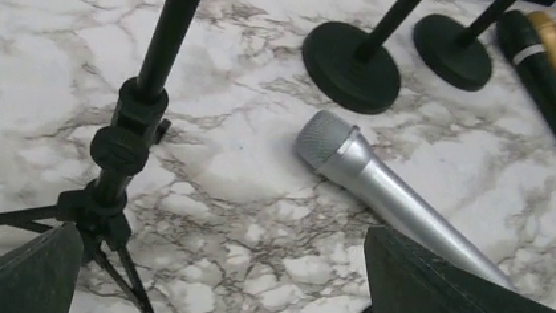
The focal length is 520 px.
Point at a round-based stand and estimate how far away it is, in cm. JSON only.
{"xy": [461, 65], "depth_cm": 59.1}
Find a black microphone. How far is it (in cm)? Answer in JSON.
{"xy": [519, 41], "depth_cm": 65.6}
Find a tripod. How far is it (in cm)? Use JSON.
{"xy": [94, 207], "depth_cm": 26.3}
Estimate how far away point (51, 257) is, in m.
0.128
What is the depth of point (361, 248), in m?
0.415
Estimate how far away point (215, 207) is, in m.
0.379
